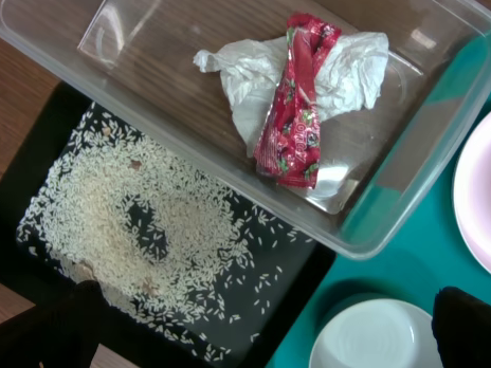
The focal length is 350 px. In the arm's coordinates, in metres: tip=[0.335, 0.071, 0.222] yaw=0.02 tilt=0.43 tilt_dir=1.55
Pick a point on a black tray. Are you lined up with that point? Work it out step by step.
Black tray: pixel (0, 258)
Where the gripper would land: (266, 209)
Offset right in the picture ~ -0.245 m
Offset up in the picture ~ -0.046 m
Picture right, in the arm's axes = (cos(yaw), sin(yaw)) = (cos(0.02), sin(0.02)) = (1.000, 0.020)
Picture up, in the arm's axes = (-sin(yaw), cos(yaw)) = (-0.020, 1.000)
Move = offset right * picture right + offset up * picture up = -0.245 * (1.000, 0.020) + (-0.046) * (-0.020, 1.000) = (-0.244, -0.051) m
Goal = tip + move = (0.335, 0.071) + (-0.244, -0.051) = (0.091, 0.020) m
Distance to move = sqrt((-0.244)**2 + (-0.051)**2) = 0.249 m
Lined up (within 0.02 m)? 0.249 >= 0.02, so no
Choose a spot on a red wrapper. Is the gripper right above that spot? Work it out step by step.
Red wrapper: pixel (287, 147)
Where the gripper would land: (266, 209)
Offset right in the picture ~ 0.016 m
Offset up in the picture ~ 0.054 m
Picture right, in the arm's axes = (cos(yaw), sin(yaw)) = (cos(0.02), sin(0.02)) = (1.000, 0.020)
Picture up, in the arm's axes = (-sin(yaw), cos(yaw)) = (-0.020, 1.000)
Move = offset right * picture right + offset up * picture up = 0.016 * (1.000, 0.020) + 0.054 * (-0.020, 1.000) = (0.015, 0.054) m
Goal = tip + move = (0.335, 0.071) + (0.015, 0.054) = (0.350, 0.125) m
Distance to move = sqrt(0.015**2 + 0.054**2) = 0.056 m
Lined up (within 0.02 m)? 0.056 >= 0.02, so no
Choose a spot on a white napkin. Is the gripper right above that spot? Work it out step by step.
White napkin: pixel (250, 61)
Where the gripper would land: (266, 209)
Offset right in the picture ~ -0.013 m
Offset up in the picture ~ 0.118 m
Picture right, in the arm's axes = (cos(yaw), sin(yaw)) = (cos(0.02), sin(0.02)) = (1.000, 0.020)
Picture up, in the arm's axes = (-sin(yaw), cos(yaw)) = (-0.020, 1.000)
Move = offset right * picture right + offset up * picture up = -0.013 * (1.000, 0.020) + 0.118 * (-0.020, 1.000) = (-0.015, 0.118) m
Goal = tip + move = (0.335, 0.071) + (-0.015, 0.118) = (0.320, 0.189) m
Distance to move = sqrt((-0.015)**2 + 0.118**2) = 0.119 m
Lined up (within 0.02 m)? 0.119 >= 0.02, so no
